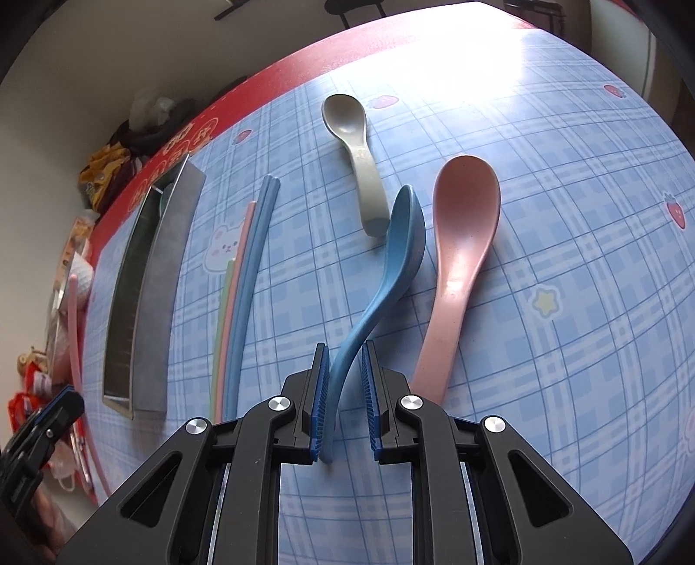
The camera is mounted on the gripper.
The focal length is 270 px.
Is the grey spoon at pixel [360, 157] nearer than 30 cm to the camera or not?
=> Yes.
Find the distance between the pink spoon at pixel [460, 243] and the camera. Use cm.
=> 12.1 cm or so.
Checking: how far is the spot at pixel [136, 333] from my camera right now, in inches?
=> 6.7 in.
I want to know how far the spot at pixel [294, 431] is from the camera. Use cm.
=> The camera is 7.2 cm from the spot at pixel [294, 431].
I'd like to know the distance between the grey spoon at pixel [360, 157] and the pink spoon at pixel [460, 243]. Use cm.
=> Roughly 8.9 cm.
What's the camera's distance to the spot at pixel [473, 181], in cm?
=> It's about 12.1 cm away.
